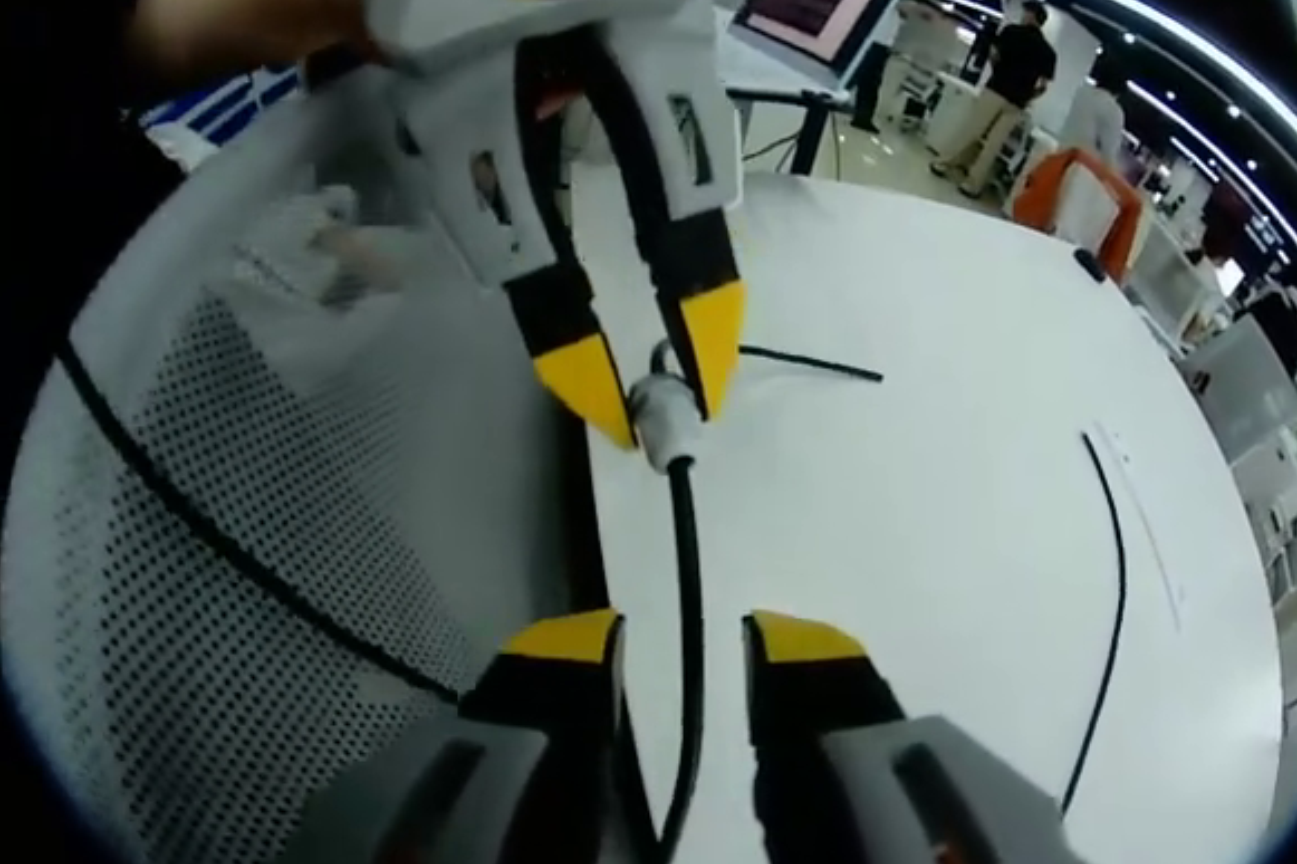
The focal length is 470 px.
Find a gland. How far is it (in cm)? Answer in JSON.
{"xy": [666, 407], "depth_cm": 14.5}
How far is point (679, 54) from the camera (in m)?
0.094
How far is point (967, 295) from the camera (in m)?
0.501
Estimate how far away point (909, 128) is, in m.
3.468
